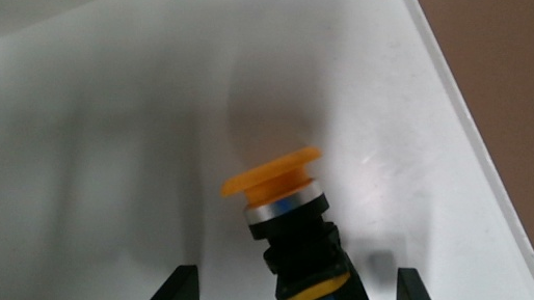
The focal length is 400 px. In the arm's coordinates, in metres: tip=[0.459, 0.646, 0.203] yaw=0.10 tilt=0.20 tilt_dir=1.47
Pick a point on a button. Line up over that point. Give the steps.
Button: at (299, 271)
Going straight down, the gripper lands at: (301, 282)
Gap right in the picture ≈ 0.000 m
Gap up in the picture ≈ 0.013 m
Picture right, in the arm's axes = (cos(yaw), sin(yaw)) = (cos(0.10), sin(0.10)) = (0.995, 0.100)
Picture up, in the arm's axes = (-sin(yaw), cos(yaw)) = (-0.100, 0.995)
Move = gap right × picture right + gap up × picture up = 0.000 × (0.995, 0.100) + 0.013 × (-0.100, 0.995) = (-0.001, 0.013) m
New position = tip + move = (0.459, 0.646) + (-0.001, 0.013) = (0.458, 0.659) m
Length of the move = √((-0.001)² + 0.013²) = 0.013 m
Lined up to begin with (within 0.02 m)? 0.013 < 0.02, so yes
